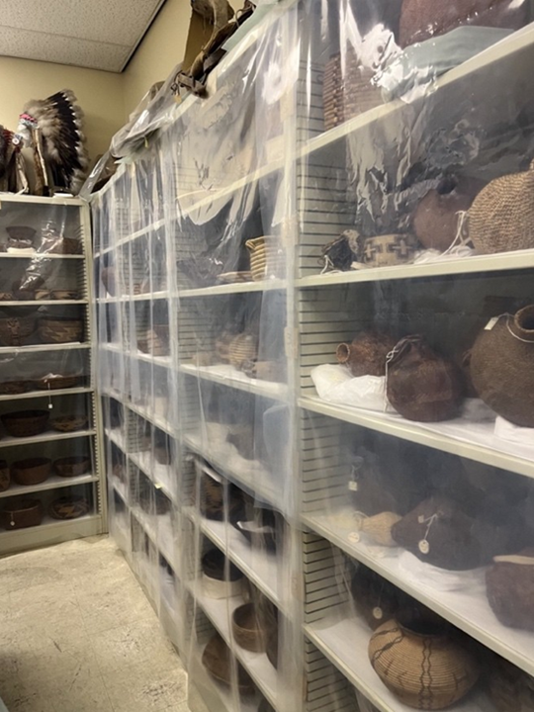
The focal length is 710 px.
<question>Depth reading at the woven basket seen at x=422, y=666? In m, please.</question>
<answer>2.06 metres</answer>
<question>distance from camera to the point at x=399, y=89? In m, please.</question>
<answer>1.91 metres</answer>
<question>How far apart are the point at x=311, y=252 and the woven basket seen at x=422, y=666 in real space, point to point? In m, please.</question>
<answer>1.30 metres</answer>
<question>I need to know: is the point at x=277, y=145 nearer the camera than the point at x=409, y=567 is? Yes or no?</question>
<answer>no</answer>
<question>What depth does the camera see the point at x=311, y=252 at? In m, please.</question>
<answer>2.33 metres</answer>
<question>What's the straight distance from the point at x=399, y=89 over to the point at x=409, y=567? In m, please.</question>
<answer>1.33 metres</answer>
